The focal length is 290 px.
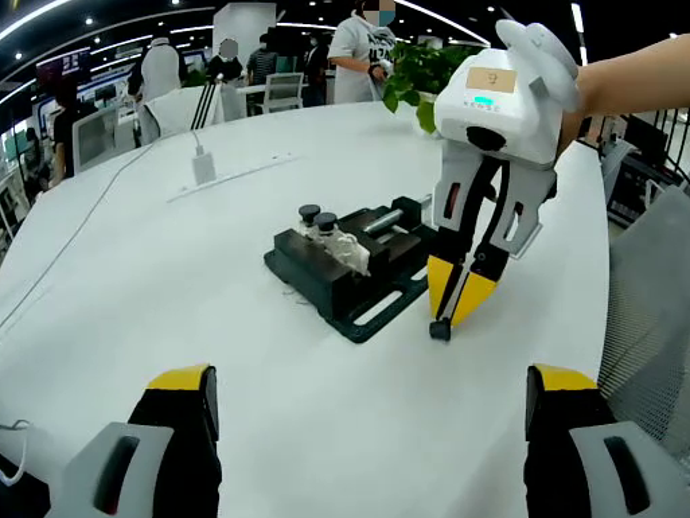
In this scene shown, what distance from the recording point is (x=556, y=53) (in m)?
0.077

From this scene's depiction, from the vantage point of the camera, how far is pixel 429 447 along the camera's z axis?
0.456ft

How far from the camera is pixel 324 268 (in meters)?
0.207

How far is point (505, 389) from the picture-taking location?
0.165m

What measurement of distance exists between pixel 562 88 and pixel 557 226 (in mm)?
355

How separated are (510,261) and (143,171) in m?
0.765

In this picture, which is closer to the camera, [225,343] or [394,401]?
[394,401]

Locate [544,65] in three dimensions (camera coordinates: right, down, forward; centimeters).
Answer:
(9.0, -9.0, 8.4)

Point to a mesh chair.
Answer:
[679, 326]

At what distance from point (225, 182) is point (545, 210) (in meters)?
0.558

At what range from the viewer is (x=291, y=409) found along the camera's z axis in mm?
162

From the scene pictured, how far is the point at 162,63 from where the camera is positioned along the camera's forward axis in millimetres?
1044

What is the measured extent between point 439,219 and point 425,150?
49.8cm

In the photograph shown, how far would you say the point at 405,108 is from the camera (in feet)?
3.968

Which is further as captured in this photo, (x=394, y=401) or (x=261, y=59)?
(x=261, y=59)

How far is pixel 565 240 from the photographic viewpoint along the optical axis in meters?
0.322

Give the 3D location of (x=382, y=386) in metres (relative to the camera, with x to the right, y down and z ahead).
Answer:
(0.024, 0.086, 0.176)

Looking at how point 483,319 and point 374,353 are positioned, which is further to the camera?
point 483,319
